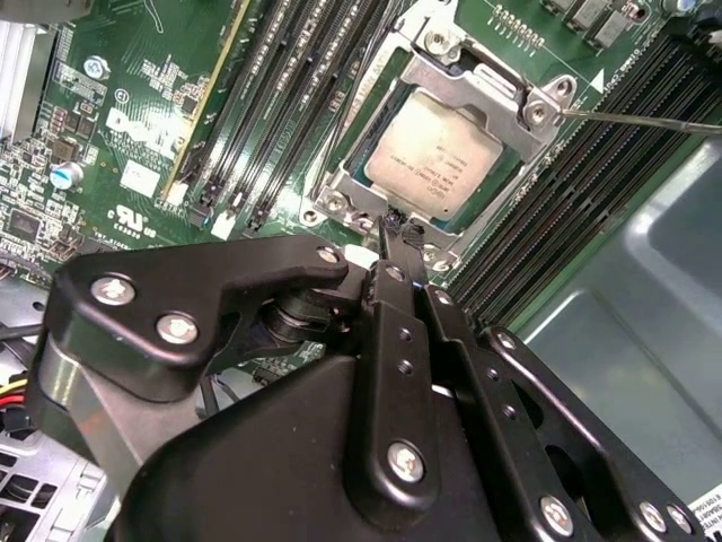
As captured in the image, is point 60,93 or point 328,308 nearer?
point 328,308

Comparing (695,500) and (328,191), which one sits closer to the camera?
(695,500)

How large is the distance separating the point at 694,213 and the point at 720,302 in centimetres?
4.2

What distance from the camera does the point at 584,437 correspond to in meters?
0.10

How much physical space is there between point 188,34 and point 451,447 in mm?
154

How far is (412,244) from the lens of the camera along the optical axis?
0.511 ft

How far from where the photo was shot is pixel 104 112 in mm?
165

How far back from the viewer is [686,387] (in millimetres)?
142

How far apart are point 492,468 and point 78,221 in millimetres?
188

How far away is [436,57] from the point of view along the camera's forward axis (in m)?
0.15

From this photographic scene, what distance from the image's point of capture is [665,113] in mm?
168

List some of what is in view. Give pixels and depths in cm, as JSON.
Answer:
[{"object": "green circuit board", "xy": [170, 68], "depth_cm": 15.8}, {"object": "lowered cpu cover", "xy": [485, 85], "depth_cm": 15.3}, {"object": "thin lever rod", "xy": [643, 120], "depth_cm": 12.9}]

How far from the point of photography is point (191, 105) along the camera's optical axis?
164 millimetres

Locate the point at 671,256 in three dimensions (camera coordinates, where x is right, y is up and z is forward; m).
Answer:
(0.121, 0.005, 0.171)

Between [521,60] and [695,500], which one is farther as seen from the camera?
[521,60]

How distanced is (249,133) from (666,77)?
6.09 inches

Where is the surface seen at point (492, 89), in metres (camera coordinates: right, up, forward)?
(0.046, 0.062, 0.155)

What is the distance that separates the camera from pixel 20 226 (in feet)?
0.61
